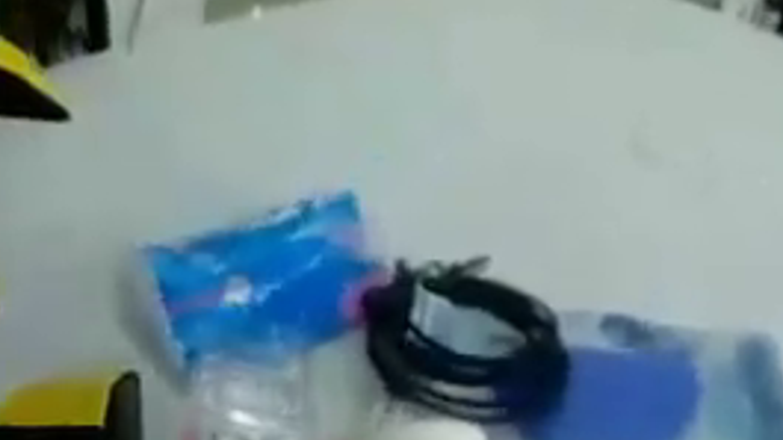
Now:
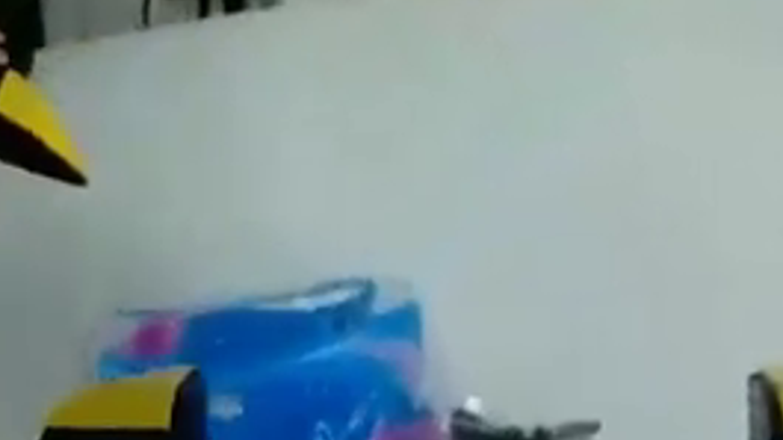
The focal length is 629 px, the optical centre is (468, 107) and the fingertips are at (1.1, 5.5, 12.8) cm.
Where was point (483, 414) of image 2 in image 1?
[411, 258]
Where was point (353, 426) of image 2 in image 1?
[330, 288]
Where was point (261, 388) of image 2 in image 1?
[266, 262]
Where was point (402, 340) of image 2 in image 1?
[349, 221]
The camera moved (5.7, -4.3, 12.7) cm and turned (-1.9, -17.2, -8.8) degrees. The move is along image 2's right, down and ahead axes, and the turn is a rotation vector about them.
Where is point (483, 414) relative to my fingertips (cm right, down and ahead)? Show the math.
In image 1: (411, 258)
Lens distortion: too large to triangulate
Estimated depth ≈ 25.0 cm
Right of the camera ≈ 0.6 cm
Down from the camera ≈ 13.4 cm
From the fingertips = (right, down, depth) − fingertips = (0.6, 13.4, 25.0) − (1.1, 5.5, 12.8) = (-0.5, 7.9, 12.2) cm
Would the fingertips close on that exact spot? no
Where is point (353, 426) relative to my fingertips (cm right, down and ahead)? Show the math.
In image 1: (330, 288)
Lens distortion: too large to triangulate
Estimated depth ≈ 22.1 cm
Right of the camera ≈ -4.5 cm
Down from the camera ≈ 12.5 cm
From the fingertips = (right, down, depth) − fingertips = (-4.5, 12.5, 22.1) − (1.1, 5.5, 12.8) = (-5.6, 7.0, 9.3) cm
Would the fingertips close on that exact spot? no
